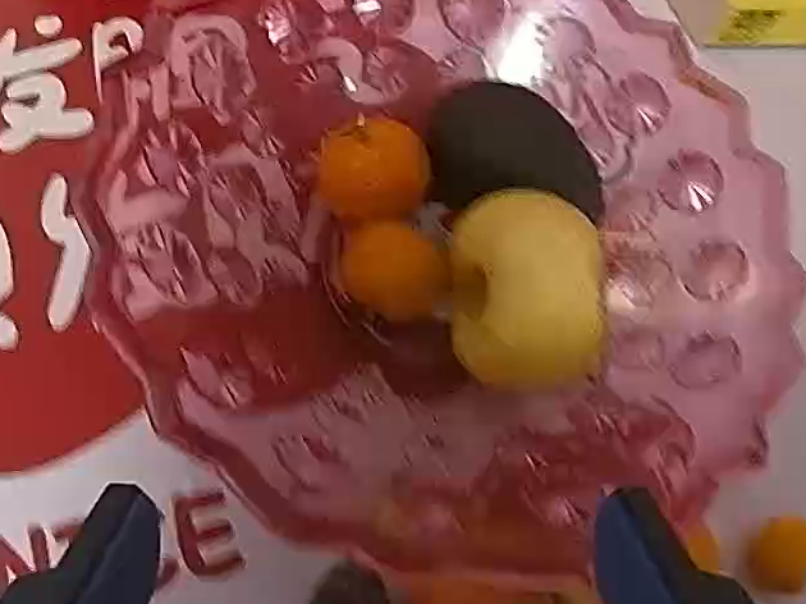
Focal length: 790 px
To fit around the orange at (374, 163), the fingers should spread 44 millimetres.
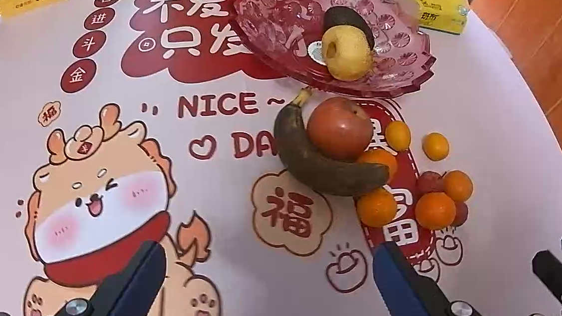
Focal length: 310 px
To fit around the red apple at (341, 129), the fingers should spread 65 millimetres.
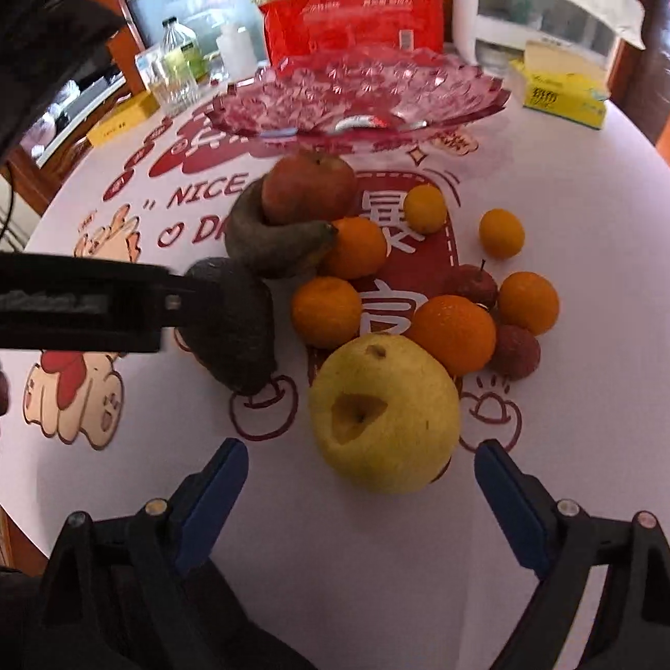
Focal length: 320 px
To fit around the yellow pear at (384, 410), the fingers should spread 67 millimetres.
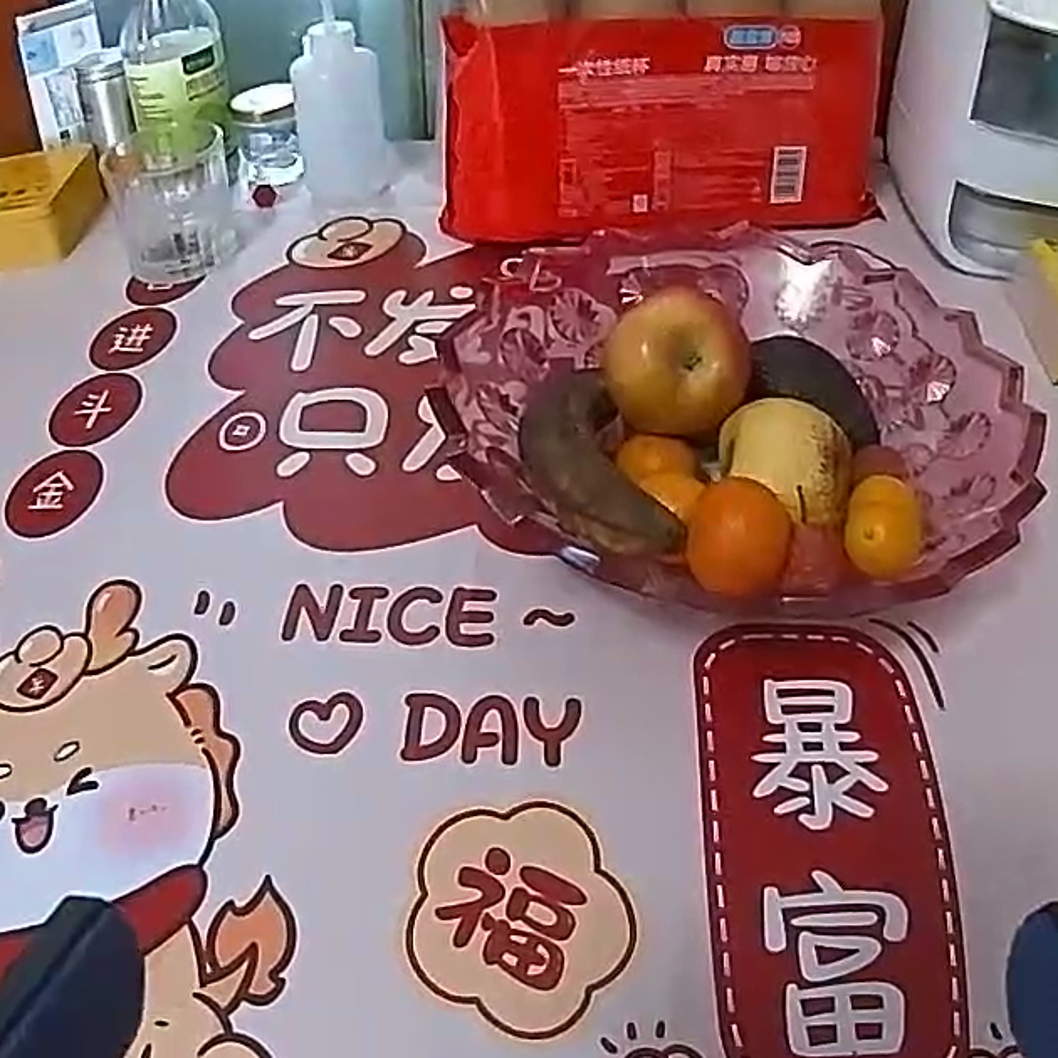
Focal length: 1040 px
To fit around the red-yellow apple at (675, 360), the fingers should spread 63 millimetres.
